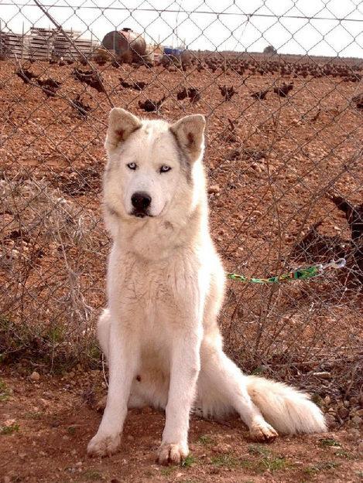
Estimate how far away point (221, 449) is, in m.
3.067
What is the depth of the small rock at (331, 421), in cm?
348.8
